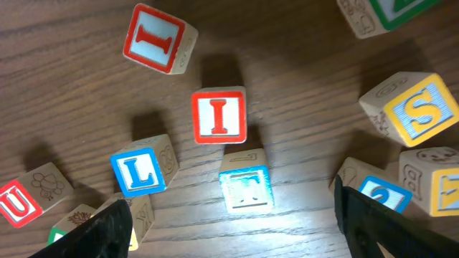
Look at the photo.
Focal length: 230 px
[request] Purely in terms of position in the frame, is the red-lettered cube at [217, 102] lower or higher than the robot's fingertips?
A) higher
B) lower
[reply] A)
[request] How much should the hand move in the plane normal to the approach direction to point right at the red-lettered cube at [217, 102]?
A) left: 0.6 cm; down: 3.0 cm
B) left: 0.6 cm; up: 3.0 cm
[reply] B)
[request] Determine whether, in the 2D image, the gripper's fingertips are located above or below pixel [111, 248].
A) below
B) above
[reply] B)
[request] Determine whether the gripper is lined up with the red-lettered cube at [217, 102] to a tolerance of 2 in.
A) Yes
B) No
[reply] A)
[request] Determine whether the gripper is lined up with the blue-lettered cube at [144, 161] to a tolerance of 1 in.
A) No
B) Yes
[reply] A)
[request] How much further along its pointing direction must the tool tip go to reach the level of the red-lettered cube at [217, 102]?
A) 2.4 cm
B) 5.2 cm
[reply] B)
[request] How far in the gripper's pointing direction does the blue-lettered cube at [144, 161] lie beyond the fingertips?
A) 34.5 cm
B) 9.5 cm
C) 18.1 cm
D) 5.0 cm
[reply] D)
